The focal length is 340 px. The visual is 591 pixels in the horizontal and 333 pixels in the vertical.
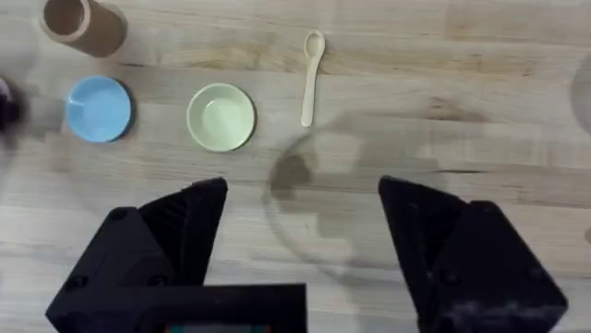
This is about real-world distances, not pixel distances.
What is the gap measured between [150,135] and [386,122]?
11.11 inches

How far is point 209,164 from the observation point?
40.6cm

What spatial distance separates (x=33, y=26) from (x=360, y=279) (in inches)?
19.67

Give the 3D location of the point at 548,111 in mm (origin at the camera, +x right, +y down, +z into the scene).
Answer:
(282, -57, 382)

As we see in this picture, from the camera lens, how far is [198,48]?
400 mm

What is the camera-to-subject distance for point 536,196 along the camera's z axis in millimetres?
386

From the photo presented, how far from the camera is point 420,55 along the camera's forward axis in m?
0.387

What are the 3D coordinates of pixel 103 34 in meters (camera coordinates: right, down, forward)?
(-0.217, -0.141, 0.375)

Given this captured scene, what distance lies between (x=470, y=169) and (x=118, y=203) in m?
0.422

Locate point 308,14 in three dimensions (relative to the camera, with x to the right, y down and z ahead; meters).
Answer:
(0.011, -0.171, 0.392)

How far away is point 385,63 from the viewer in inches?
15.33

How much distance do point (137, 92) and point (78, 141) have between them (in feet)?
0.318

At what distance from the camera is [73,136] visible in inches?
16.28

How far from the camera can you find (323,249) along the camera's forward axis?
1.320ft

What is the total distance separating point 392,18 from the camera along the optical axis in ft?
1.270

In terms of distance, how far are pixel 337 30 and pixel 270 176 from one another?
0.612 ft

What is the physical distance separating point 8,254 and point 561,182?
672 millimetres

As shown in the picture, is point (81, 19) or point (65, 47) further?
point (65, 47)

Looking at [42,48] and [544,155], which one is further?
[42,48]

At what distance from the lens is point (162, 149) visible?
1.338ft
